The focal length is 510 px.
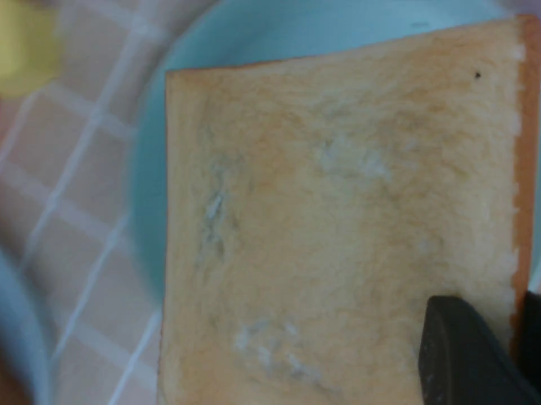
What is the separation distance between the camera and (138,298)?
0.873 ft

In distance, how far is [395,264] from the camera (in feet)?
0.422

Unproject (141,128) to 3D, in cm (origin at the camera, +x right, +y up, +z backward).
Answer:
(-6.6, 3.8, -26.5)

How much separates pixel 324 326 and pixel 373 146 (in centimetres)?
5.1

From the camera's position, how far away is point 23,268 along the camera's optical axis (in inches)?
11.10

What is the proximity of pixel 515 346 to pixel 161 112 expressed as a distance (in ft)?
0.672

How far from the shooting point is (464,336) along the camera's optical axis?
0.094 metres

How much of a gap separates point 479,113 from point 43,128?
0.238 metres

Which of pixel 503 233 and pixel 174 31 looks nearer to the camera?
pixel 503 233

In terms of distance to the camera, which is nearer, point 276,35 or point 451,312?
point 451,312

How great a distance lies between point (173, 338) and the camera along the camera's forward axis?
158mm

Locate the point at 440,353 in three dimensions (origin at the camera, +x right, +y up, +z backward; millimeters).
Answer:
(33, -29, -97)

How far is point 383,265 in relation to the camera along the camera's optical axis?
130 millimetres

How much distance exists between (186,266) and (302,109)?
60 mm

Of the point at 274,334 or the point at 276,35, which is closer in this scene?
the point at 274,334

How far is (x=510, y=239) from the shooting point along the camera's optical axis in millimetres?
114

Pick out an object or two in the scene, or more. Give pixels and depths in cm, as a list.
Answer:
- plate [151, 185]: 26.3 cm

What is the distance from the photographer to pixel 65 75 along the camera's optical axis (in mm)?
279
